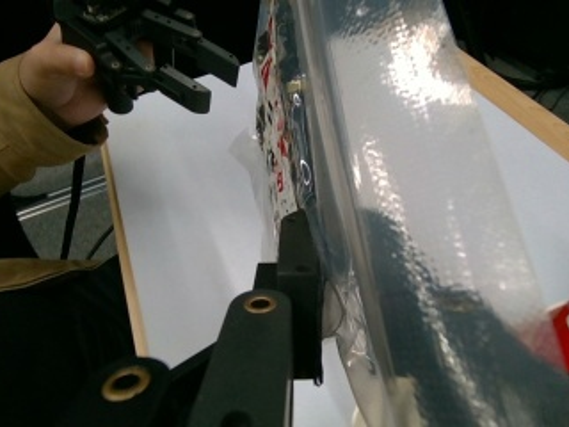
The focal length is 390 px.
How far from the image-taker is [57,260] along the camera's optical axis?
1.805 feet

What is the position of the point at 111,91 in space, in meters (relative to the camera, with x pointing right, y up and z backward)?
(-0.156, 0.110, -0.356)

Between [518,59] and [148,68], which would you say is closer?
[148,68]

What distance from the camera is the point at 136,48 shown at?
298 mm

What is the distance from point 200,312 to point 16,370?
0.166 meters

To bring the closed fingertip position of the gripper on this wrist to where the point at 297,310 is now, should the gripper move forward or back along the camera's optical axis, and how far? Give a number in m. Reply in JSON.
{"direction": "back", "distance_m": 0.026}

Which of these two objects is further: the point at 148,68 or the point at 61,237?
the point at 61,237

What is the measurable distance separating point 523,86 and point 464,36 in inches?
13.91

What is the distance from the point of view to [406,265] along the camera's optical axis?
62 mm

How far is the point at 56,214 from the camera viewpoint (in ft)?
4.586

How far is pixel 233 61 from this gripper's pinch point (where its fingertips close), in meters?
0.246

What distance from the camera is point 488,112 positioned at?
50.7 cm

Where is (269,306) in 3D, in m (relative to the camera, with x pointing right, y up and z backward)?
(-0.003, -0.019, -0.077)

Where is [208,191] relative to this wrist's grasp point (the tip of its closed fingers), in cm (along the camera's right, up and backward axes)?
(-10.7, 3.6, -36.9)

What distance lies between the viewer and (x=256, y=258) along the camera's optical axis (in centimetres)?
41.2

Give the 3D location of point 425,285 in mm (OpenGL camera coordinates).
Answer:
(23, -12, -60)

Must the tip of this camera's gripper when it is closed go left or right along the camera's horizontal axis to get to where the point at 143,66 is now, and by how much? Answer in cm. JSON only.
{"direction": "left", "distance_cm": 11.7}

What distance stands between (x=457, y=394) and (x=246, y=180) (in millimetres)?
439

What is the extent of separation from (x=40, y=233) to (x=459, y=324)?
1.554m

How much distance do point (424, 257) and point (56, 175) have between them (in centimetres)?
172.3

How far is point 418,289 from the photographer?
0.061 meters

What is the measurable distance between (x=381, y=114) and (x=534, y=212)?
1.374 feet

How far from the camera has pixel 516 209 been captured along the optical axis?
407 mm

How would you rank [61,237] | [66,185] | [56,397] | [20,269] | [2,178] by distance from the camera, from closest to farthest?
1. [56,397]
2. [2,178]
3. [20,269]
4. [61,237]
5. [66,185]

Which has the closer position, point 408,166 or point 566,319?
point 408,166

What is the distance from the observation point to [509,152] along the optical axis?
45.8cm

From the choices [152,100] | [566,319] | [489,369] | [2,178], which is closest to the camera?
[489,369]
